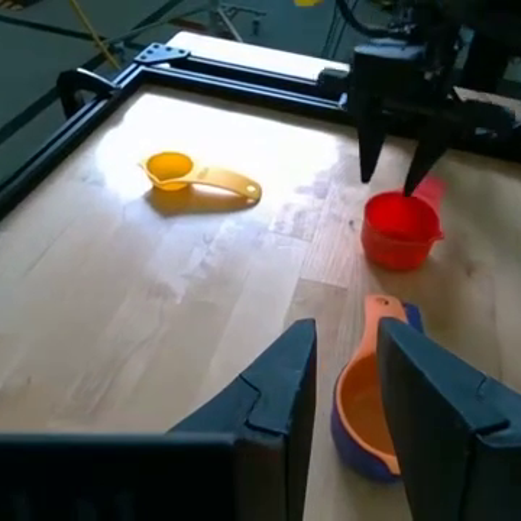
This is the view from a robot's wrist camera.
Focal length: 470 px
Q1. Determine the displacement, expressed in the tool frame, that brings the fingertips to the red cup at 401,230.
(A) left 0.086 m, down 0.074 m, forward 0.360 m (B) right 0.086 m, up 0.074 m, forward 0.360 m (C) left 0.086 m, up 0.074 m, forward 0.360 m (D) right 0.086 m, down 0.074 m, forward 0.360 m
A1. D

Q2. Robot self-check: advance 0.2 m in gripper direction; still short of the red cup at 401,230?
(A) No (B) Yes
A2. B

